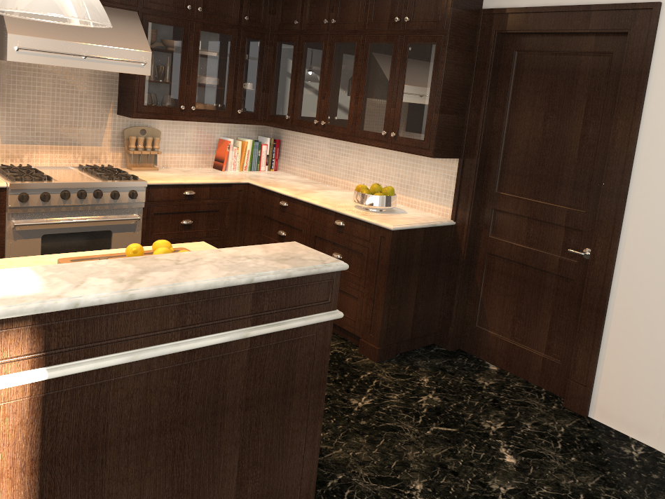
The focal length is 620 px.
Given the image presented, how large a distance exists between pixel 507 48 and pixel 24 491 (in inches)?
138

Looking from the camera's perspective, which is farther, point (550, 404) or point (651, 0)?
point (550, 404)

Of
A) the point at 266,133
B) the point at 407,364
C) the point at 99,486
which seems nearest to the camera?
the point at 99,486

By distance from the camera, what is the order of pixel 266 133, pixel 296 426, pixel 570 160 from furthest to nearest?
pixel 266 133 → pixel 570 160 → pixel 296 426

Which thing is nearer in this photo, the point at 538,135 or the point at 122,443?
the point at 122,443

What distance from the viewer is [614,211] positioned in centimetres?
341

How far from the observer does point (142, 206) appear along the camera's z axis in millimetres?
4536

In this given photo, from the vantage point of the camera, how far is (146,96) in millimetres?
4691

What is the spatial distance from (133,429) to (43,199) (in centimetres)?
266

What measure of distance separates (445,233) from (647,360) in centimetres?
145

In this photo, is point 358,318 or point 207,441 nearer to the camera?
point 207,441

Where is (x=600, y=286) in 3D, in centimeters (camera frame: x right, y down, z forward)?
(152, 21, 352)

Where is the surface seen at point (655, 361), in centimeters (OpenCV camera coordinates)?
(172, 60, 334)

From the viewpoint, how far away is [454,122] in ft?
13.2

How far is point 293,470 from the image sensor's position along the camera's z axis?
238 centimetres

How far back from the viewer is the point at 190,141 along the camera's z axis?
535 centimetres

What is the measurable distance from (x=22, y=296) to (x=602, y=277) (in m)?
2.99

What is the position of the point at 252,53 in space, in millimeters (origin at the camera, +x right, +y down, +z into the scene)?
(-685, -1672, 5170)

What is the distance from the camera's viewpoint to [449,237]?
4290mm

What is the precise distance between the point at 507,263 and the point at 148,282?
283 cm

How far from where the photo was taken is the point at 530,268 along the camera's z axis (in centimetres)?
397

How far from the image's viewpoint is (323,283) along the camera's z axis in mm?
2235

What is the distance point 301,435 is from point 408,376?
5.59 ft
